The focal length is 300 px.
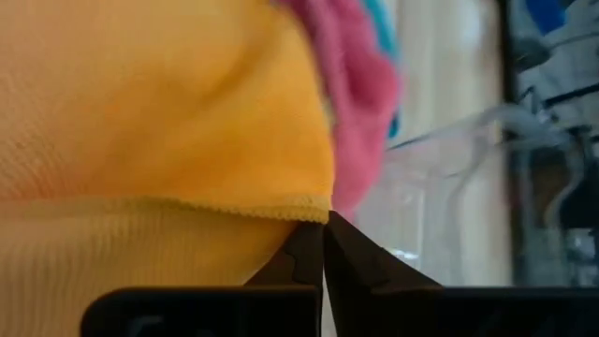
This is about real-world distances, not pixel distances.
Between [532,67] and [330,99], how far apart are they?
0.524 m

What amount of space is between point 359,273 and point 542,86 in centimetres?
377.7

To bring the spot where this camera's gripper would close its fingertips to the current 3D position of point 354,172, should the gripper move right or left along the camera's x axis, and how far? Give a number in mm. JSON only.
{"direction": "right", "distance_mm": 26}

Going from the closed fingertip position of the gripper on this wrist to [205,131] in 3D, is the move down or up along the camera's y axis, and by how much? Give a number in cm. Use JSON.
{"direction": "up", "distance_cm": 3.5}

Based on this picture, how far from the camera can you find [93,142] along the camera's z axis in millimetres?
121

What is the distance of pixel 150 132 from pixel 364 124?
0.127 meters

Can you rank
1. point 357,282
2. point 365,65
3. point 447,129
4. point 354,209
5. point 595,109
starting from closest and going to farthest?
1. point 357,282
2. point 365,65
3. point 354,209
4. point 447,129
5. point 595,109

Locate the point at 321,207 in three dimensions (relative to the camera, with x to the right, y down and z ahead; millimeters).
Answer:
(9, 13, 109)

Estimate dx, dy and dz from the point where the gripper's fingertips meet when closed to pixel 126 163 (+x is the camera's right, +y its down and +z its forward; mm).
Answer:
(-80, -21, 14)

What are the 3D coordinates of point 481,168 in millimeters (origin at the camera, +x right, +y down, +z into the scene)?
(241, -2, 392)

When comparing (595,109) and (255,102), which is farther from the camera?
(595,109)

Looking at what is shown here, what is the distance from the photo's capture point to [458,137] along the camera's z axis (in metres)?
0.369

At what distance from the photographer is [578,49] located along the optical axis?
141.47 inches

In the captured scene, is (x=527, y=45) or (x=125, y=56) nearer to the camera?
(x=125, y=56)

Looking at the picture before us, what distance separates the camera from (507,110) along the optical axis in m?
0.451

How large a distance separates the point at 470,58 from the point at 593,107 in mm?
3727

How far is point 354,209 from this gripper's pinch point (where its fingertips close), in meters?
0.144

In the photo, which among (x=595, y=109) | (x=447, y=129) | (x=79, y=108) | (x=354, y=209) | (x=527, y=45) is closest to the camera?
(x=79, y=108)

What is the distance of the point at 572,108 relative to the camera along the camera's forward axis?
2983 mm

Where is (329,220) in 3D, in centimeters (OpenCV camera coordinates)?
(1.0, 1.6, 9.5)

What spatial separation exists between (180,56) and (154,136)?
0.037m

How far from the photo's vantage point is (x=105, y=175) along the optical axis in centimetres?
12.1

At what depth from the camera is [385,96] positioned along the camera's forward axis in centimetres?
19.7

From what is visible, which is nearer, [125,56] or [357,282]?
[357,282]

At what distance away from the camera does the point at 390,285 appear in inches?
2.26

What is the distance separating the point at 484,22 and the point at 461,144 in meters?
0.233

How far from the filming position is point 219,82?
0.444 ft
